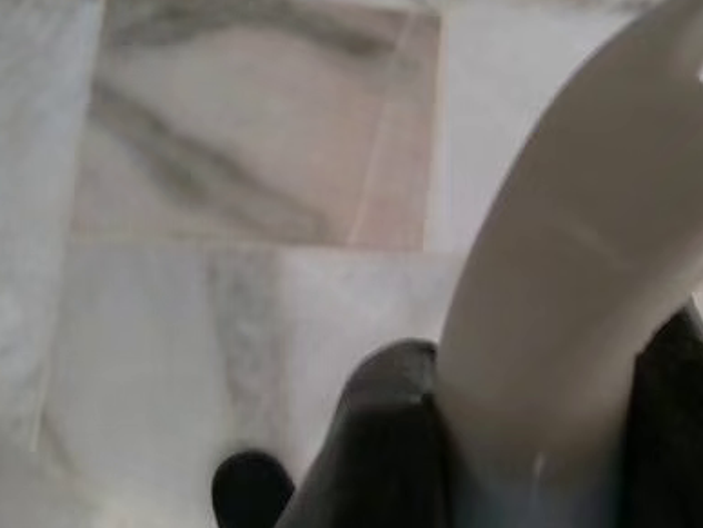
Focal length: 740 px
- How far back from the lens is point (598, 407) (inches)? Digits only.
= 2.6
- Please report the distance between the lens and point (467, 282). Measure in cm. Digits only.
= 6.8
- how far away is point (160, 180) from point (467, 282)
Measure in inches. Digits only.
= 26.7
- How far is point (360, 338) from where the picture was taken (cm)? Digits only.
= 68.4
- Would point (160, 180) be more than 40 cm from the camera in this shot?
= Yep.
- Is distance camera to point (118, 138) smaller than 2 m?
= Yep.
